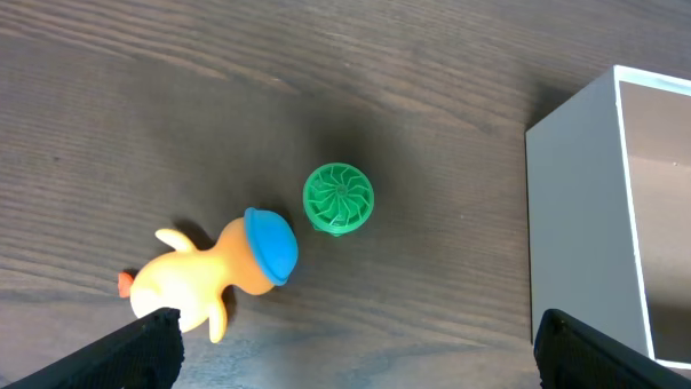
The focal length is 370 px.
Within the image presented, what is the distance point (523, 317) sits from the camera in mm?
288

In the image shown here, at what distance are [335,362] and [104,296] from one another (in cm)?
16.3

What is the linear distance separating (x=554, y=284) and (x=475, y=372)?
0.289 ft

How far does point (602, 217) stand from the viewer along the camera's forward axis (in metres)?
0.236

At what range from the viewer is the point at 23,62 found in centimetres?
29.0

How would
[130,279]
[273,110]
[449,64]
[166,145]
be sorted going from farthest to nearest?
[449,64] → [273,110] → [166,145] → [130,279]

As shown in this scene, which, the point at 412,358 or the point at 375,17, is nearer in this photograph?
the point at 412,358

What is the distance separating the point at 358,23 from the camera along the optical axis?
0.346 m

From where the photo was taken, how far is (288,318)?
26.3 centimetres

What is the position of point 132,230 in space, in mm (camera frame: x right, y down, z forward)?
(-151, 26, 265)

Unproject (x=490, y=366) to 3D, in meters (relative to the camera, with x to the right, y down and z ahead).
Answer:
(0.109, 0.129, 0.274)

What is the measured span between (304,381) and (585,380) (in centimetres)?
21.2

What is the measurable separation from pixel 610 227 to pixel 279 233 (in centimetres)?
21.0

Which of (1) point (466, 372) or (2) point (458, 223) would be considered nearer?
(1) point (466, 372)

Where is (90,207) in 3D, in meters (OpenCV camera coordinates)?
(-0.181, 0.009, 0.266)

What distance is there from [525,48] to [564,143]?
0.138 metres

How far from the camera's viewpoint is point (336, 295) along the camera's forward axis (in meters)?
0.273

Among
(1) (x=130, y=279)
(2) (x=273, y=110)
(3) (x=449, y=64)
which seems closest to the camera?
(1) (x=130, y=279)

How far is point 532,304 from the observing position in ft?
0.962

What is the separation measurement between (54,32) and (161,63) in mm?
86

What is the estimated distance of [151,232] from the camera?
0.266 meters

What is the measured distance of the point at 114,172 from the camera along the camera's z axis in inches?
10.83

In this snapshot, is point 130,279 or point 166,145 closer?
point 130,279
